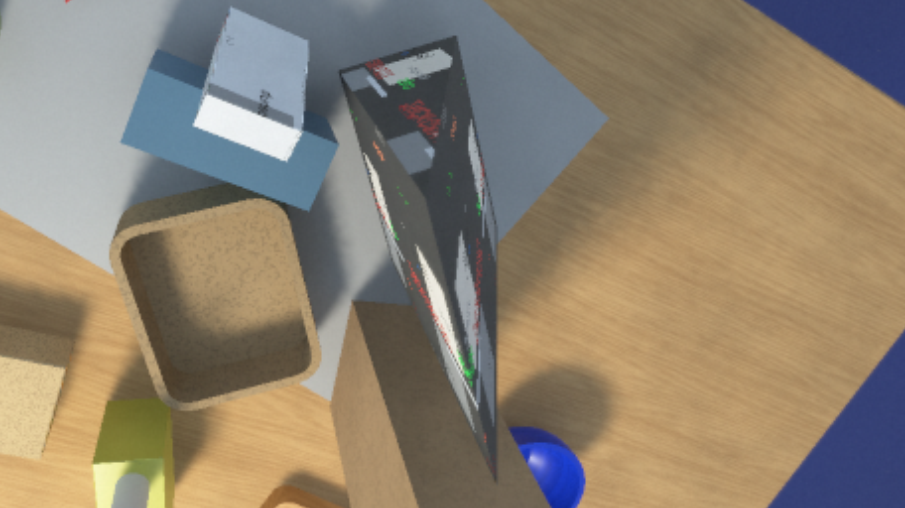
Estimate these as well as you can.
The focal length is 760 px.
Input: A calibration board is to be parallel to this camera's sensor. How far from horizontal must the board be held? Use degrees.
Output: 30 degrees
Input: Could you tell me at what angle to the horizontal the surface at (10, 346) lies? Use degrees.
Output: 89 degrees
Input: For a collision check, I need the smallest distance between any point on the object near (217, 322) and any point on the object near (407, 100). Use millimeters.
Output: 51 millimetres
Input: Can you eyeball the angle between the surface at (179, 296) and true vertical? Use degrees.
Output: 90 degrees
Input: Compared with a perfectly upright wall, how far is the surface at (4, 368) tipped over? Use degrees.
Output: 89 degrees
